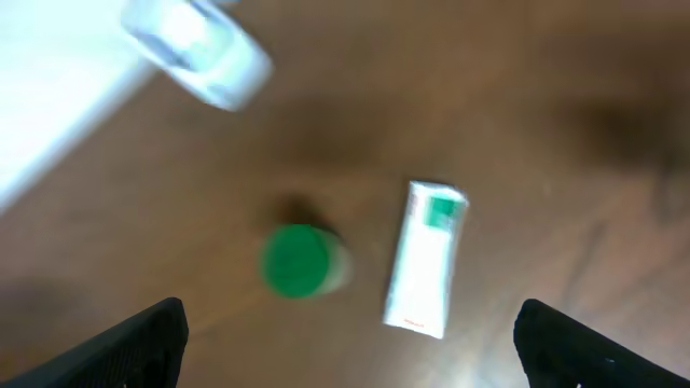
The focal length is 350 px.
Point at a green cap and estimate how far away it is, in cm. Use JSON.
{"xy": [297, 260], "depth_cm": 30.3}
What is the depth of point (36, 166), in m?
0.493
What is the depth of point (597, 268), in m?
0.333
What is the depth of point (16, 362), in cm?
44.3
